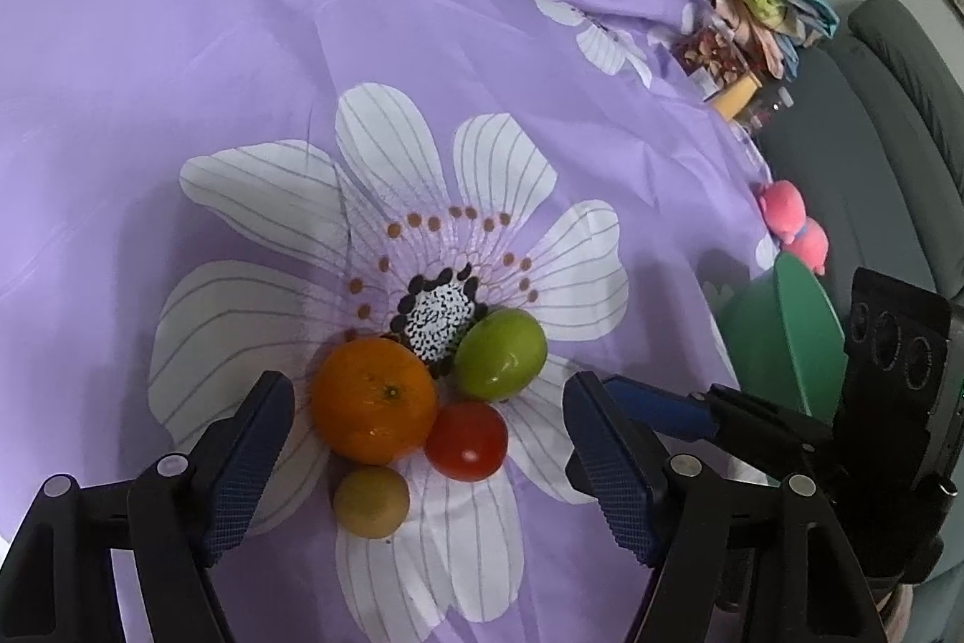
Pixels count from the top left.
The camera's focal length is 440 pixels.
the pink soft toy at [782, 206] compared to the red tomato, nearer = The red tomato.
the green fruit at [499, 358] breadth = 0.04 m.
